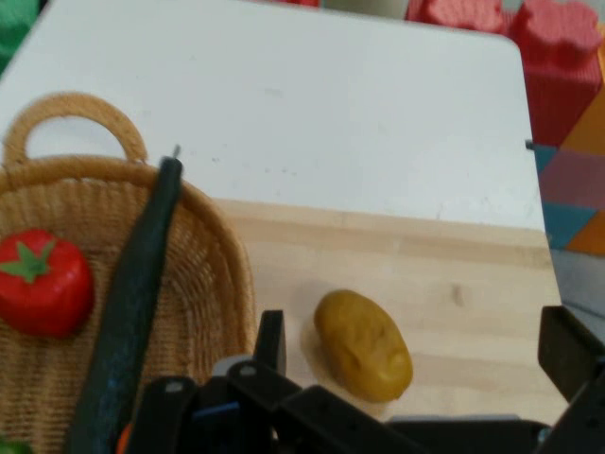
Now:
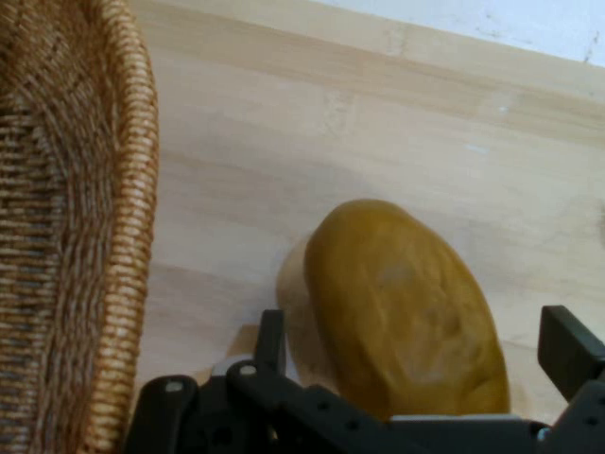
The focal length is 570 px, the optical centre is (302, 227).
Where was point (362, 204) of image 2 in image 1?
[335, 292]
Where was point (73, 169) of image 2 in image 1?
[194, 297]
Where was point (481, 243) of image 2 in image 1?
[396, 311]
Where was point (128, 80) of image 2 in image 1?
[236, 250]
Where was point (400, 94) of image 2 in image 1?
[345, 245]
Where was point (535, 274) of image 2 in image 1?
[424, 322]
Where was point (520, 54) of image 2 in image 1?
[402, 219]
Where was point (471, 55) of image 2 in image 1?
[378, 222]
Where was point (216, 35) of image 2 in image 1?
[250, 227]
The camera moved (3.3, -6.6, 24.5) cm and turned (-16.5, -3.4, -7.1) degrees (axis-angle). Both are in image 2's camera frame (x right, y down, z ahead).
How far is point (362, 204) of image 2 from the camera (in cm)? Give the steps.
Match in image 1: (335, 292)
Lens distortion: small
Without the rotation = (335, 292) rotated by (16.5, 3.4, 7.1) degrees = (372, 133)
Shift in y = 133 - 204 = -71 px
Pixels from centre = 133 - 227 = -94 px
Depth = (focal length × move down - pixels from centre × move ahead) / shift = (570 × (-6.6) - (-94) × 24.5) / (-71) = (-3762 - (-2303)) / (-71) = -1459 / (-71) = 20.5 cm
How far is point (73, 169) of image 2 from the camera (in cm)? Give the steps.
Match in image 1: (194, 297)
Lens distortion: small
Without the rotation = (194, 297) rotated by (16.5, 3.4, 7.1) degrees = (230, 120)
Shift in x = 230 - 73 = 157 px
Pixels from centre = 230 - 302 = -72 px
Depth = (focal length × move right - pixels from centre × move ahead) / shift = (570 × 3.3 - (-72) × 24.5) / 157 = (1881 - (-1764)) / 157 = 3645 / 157 = 23.2 cm
